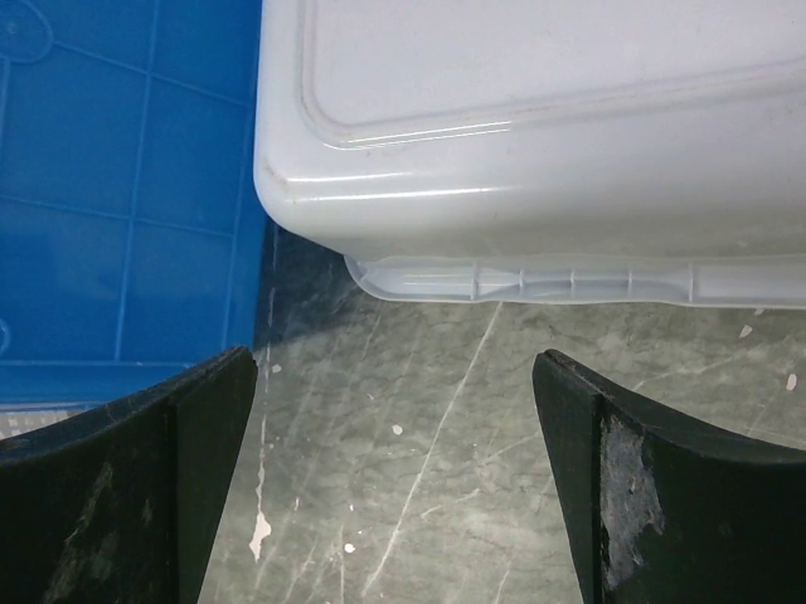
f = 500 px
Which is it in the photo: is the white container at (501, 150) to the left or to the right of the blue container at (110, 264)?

right

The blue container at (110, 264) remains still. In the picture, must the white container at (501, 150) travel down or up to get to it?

down

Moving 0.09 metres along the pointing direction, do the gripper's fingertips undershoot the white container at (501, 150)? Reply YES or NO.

NO

